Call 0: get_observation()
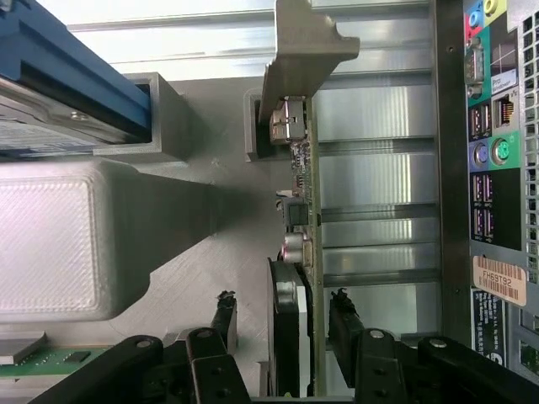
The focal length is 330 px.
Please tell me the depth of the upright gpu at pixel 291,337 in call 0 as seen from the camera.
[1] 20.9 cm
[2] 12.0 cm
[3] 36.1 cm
[2]

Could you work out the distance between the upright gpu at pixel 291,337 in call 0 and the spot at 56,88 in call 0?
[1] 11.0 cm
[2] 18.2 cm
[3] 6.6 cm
[1]

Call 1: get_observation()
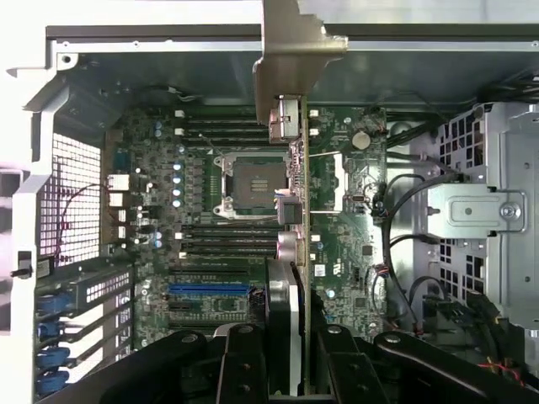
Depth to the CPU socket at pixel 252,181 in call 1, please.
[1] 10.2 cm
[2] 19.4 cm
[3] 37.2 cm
[3]

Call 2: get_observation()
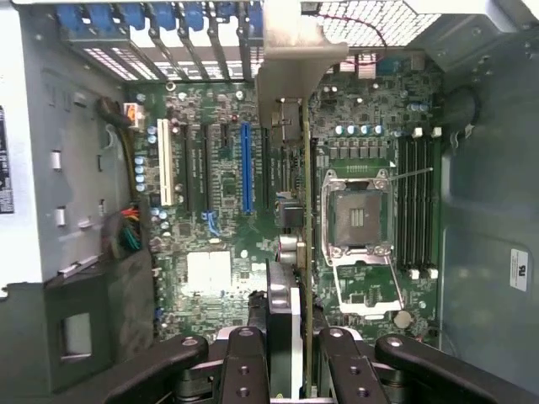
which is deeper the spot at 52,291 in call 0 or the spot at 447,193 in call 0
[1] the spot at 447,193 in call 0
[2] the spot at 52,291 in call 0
[1]

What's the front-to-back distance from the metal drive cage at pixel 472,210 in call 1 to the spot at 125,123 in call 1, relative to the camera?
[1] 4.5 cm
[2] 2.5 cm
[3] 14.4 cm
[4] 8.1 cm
[4]

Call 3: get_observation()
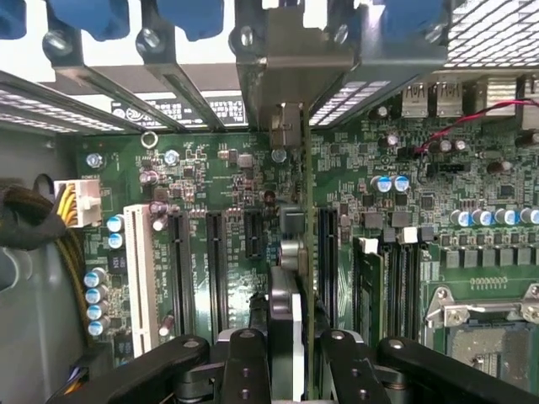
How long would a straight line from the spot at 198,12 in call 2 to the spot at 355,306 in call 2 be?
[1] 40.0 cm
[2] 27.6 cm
[2]

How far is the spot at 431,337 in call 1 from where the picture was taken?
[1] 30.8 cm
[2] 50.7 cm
[1]

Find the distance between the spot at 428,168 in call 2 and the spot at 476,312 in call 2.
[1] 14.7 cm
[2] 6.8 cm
[1]

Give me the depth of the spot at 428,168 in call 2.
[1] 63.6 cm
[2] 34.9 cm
[2]

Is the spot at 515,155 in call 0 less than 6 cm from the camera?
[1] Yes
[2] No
[2]

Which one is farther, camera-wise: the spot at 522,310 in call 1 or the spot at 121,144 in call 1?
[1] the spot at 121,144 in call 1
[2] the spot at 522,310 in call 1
[1]

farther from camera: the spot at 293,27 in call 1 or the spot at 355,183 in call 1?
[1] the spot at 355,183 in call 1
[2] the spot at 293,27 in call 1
[1]

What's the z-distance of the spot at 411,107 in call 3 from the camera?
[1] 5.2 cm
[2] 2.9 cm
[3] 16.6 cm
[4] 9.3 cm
[3]

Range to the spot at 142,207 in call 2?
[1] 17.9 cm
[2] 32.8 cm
[2]

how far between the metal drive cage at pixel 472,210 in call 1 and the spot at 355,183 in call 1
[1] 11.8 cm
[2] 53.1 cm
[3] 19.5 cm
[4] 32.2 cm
[1]

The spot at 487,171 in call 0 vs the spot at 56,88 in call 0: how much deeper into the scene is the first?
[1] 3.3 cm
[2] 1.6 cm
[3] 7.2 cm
[3]

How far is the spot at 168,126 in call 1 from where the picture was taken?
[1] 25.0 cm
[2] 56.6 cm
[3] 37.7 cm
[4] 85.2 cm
[3]

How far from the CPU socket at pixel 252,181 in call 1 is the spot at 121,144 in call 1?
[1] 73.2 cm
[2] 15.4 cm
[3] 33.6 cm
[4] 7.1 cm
[2]

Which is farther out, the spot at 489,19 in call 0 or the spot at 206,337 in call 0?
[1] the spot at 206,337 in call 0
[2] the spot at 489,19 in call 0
[2]

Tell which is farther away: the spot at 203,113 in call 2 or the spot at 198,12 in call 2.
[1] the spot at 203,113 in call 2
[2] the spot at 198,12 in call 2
[1]

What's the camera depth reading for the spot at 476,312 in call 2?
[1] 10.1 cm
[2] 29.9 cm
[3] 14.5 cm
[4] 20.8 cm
[2]

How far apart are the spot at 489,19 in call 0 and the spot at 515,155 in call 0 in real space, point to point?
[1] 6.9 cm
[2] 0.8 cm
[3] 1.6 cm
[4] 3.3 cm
[1]

